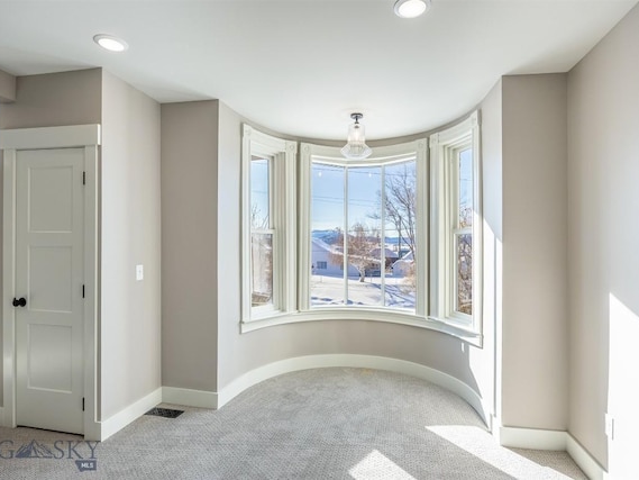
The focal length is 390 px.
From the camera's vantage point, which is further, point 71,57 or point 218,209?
point 218,209

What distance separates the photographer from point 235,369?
347 centimetres

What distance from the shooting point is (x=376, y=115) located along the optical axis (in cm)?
348

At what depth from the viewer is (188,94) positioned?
3091mm

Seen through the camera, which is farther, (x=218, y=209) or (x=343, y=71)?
(x=218, y=209)

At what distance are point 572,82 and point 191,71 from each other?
2.50 m

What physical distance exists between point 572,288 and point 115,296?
3.09 meters

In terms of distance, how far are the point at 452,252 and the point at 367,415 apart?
1698 mm

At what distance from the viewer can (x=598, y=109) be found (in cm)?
222

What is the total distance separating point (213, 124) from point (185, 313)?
5.14ft

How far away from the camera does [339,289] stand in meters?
4.49

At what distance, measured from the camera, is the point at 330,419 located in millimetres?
2999

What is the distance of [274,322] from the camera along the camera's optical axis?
3944 mm

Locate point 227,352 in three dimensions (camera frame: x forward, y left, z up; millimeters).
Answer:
(3344, 784, -956)

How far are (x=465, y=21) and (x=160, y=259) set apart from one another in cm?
277

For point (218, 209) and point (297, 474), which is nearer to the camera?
point (297, 474)

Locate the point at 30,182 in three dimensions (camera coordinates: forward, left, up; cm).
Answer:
(276, 202, 40)

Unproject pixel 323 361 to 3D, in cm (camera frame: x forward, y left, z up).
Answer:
(428, -5, -132)

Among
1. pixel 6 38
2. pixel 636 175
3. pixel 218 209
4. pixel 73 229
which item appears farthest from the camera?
pixel 218 209

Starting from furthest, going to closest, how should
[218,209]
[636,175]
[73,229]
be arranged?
[218,209], [73,229], [636,175]

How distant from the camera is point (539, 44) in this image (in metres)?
2.23

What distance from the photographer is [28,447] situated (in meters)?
2.54

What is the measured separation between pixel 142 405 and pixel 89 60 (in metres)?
2.49
